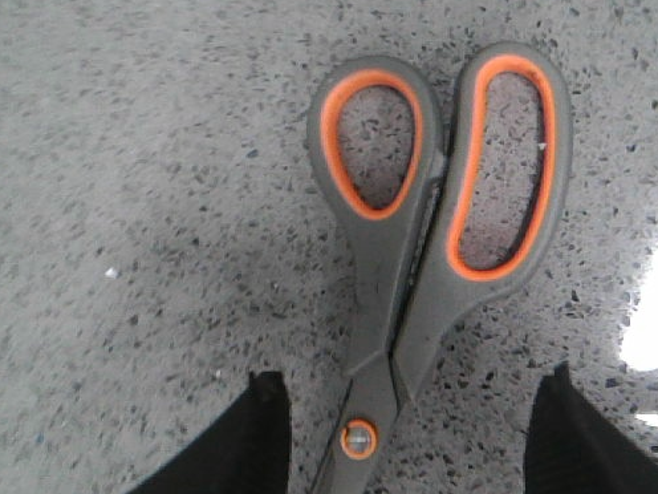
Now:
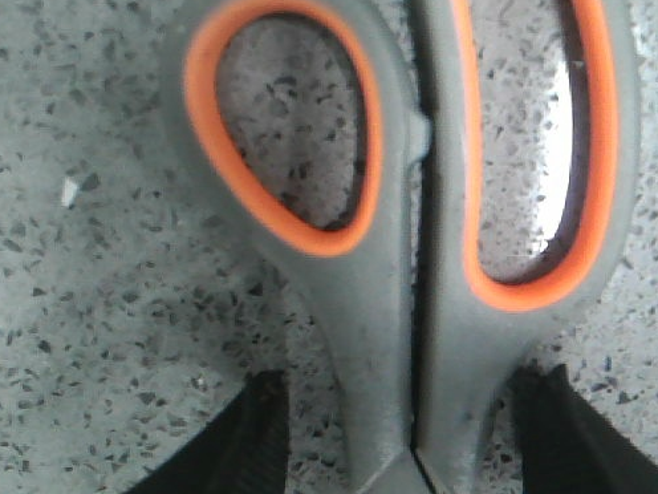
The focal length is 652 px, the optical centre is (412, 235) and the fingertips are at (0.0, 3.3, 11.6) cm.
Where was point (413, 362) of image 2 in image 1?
[403, 300]
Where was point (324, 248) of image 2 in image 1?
[368, 214]
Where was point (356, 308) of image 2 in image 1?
[377, 253]
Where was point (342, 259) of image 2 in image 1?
[377, 223]
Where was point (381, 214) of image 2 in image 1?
[406, 204]
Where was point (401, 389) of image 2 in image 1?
[390, 311]
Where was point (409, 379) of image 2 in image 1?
[398, 309]
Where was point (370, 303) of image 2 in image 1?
[387, 253]
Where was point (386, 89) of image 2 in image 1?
[427, 134]
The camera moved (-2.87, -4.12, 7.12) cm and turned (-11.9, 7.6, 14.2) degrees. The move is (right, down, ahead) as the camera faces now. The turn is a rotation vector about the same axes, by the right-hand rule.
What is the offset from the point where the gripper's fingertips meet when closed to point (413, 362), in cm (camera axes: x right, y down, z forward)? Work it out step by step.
In image 1: (403, 300)
Lens distortion: small
With the camera's turn undone = (403, 300) rotated by (11.9, -7.6, -14.2) degrees = (316, 176)
Shift in y = 176 − 362 = -186 px
Pixels from centre = 176 − 235 = -59 px
Depth = (focal length × move down − pixels from centre × move ahead) / shift = (652 × (-4.12) − (-59) × 7.12) / (-186) = (-2686.24 − (-420.08)) / (-186) = -2266.16 / (-186) = 12.2 cm
Right of the camera = (x − centre x) × depth / focal length = (413 − 412) × 12.2 / 652 = 0.0 cm
Down from the camera = (y − centre y) × depth / focal length = (362 − 235) × 12.2 / 652 = 2.4 cm
From the fingertips = (right, down, depth) − fingertips = (0.0, 2.4, 12.2) − (0.0, 3.3, 11.6) = (0.0, -0.9, 0.6) cm
If I closed now, would that point be between the fingertips? maybe
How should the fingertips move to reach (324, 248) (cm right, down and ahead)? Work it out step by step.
In image 1: (368, 214)
Lens distortion: small
With the camera's turn undone = (368, 214) rotated by (11.9, -7.6, -14.2) degrees = (257, 98)
Shift in y = 98 − 248 = -150 px
Pixels from centre = 98 − 235 = -137 px
Depth = (focal length × move down − pixels from centre × move ahead) / shift = (652 × (-4.12) − (-137) × 7.12) / (-150) = (-2686.24 − (-975.44)) / (-150) = -1710.8 / (-150) = 11.4 cm
Right of the camera = (x − centre x) × depth / focal length = (324 − 412) × 11.4 / 652 = -1.5 cm
Down from the camera = (y − centre y) × depth / focal length = (248 − 235) × 11.4 / 652 = 0.2 cm
From the fingertips = (right, down, depth) − fingertips = (-1.5, 0.2, 11.4) − (0.0, 3.3, 11.6) = (-1.5, -3.1, -0.2) cm
If I closed now, would that point be between the fingertips? no
